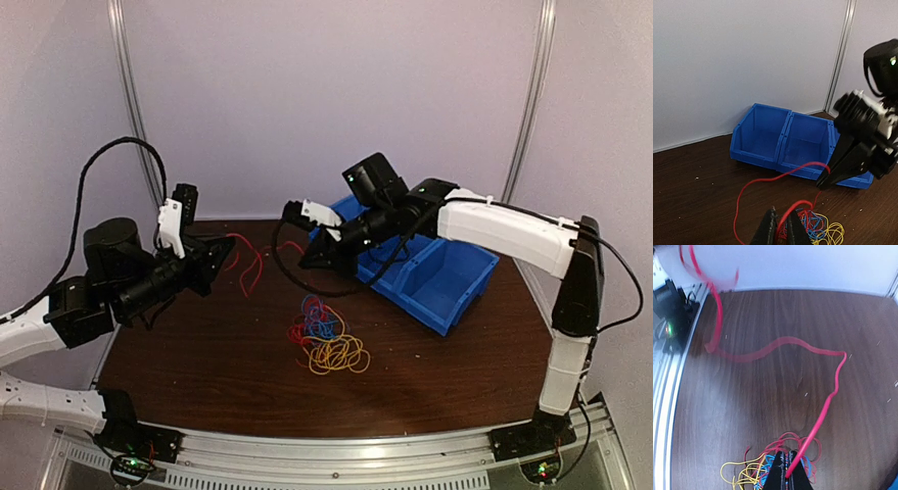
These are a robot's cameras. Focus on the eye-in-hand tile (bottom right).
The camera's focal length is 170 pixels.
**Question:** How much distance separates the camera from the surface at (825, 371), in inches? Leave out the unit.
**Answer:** 14.9

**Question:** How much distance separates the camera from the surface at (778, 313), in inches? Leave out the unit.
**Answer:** 18.5

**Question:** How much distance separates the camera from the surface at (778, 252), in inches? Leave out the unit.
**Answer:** 18.5

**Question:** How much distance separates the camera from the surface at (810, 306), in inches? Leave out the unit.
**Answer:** 19.2

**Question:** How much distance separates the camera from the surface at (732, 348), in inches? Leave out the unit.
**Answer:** 16.3

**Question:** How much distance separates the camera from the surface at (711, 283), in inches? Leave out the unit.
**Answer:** 22.1

